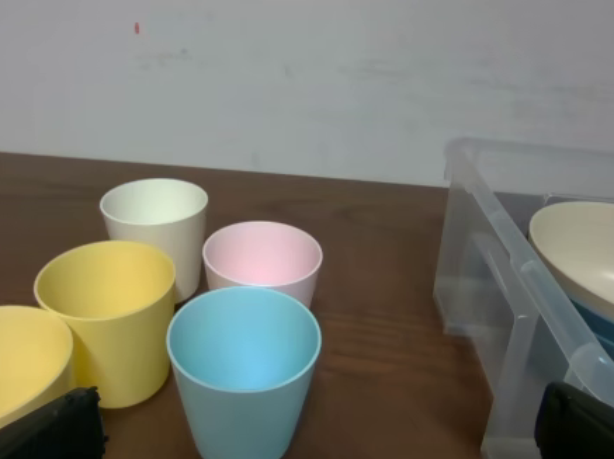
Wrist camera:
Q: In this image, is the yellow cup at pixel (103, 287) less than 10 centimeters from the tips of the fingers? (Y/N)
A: N
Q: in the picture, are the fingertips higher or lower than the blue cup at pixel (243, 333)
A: Lower.
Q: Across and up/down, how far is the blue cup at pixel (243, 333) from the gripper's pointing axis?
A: 4.0 centimeters to the left and 9.3 centimeters down.
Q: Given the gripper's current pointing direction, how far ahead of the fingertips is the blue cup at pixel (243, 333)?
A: Approx. 15.2 centimeters.
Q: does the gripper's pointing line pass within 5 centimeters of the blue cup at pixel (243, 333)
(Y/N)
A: N
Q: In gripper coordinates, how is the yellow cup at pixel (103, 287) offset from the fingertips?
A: 13.5 centimeters to the left, 8.1 centimeters down and 18.4 centimeters forward.
